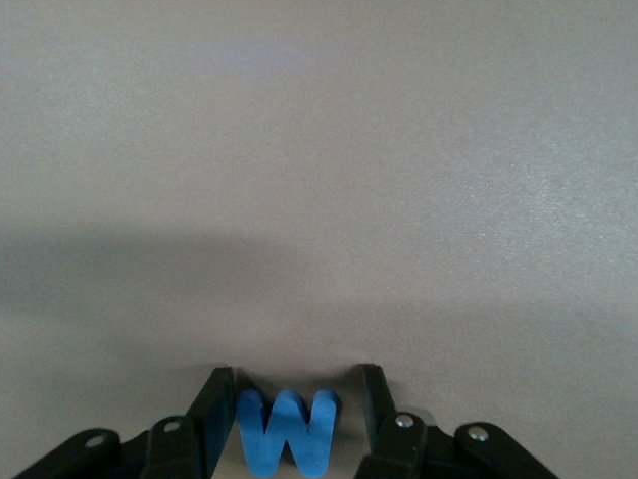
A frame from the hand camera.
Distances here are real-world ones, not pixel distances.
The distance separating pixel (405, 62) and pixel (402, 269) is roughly 3.2 inches.
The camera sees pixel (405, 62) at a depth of 6.0 inches.
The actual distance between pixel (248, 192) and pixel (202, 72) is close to 2.1 inches.
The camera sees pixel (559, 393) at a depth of 5.9 inches.
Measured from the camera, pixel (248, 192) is 6.2 inches away.
